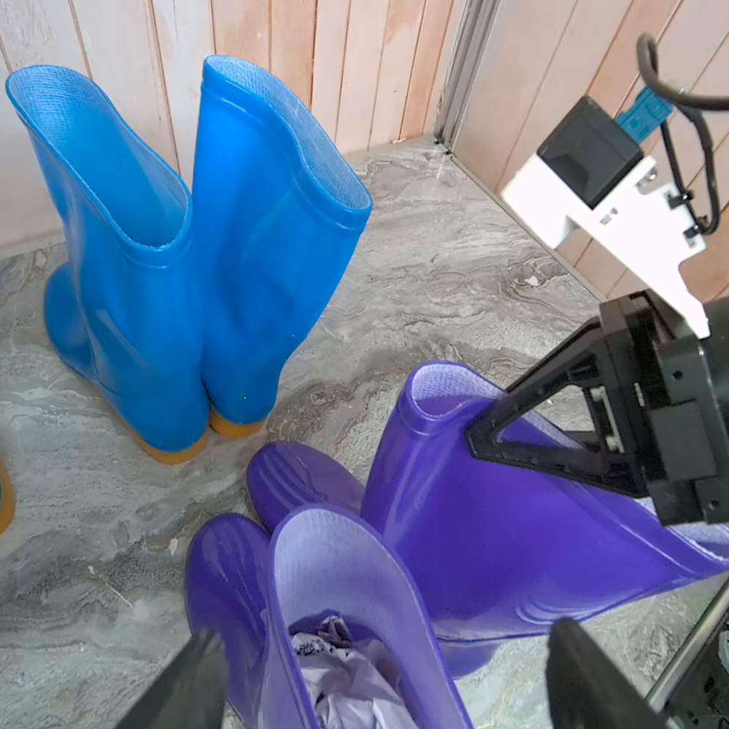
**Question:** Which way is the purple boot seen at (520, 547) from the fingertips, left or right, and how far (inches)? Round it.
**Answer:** right: 3

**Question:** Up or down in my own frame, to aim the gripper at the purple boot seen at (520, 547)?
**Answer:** down

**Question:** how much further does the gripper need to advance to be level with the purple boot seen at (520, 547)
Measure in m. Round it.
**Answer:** 0.13

